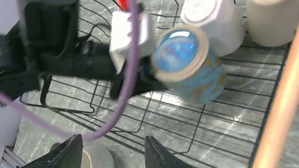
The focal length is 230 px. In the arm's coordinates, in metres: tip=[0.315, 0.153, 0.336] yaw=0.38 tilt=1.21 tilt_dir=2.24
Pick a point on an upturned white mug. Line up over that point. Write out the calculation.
Upturned white mug: pixel (213, 15)
Where the gripper would land: (230, 156)
Gap right in the image: about 0.030 m (measured parallel to the ground, though from here the point appears left of the landing spot)
Gap up in the image: about 0.188 m
Image right, in the arm's axes = (cos(yaw), sin(yaw)) = (cos(0.38), sin(0.38)) = (0.929, 0.371)
Image up, in the arm's axes = (-sin(yaw), cos(yaw)) = (-0.371, 0.929)
Move = gap right * image right + gap up * image up = 0.030 * (0.929, 0.371) + 0.188 * (-0.371, 0.929) = (-0.042, 0.186) m
New position = tip + move = (0.315, 0.153) + (-0.042, 0.186) = (0.273, 0.339) m
Distance to move = sqrt((-0.042)^2 + 0.186^2) = 0.191 m
Lined up before the move (within 0.02 m)? 0.191 >= 0.02, so no
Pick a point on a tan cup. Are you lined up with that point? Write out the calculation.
Tan cup: pixel (274, 9)
Where the gripper would land: (230, 156)
Gap right in the image: about 0.099 m
Gap up in the image: about 0.177 m
Image right, in the arm's axes = (cos(yaw), sin(yaw)) = (cos(0.38), sin(0.38)) = (0.929, 0.371)
Image up, in the arm's axes = (-sin(yaw), cos(yaw)) = (-0.371, 0.929)
Move = gap right * image right + gap up * image up = 0.099 * (0.929, 0.371) + 0.177 * (-0.371, 0.929) = (0.026, 0.201) m
New position = tip + move = (0.315, 0.153) + (0.026, 0.201) = (0.341, 0.354) m
Distance to move = sqrt(0.026^2 + 0.201^2) = 0.203 m
Lined up (within 0.02 m)? 0.203 >= 0.02, so no
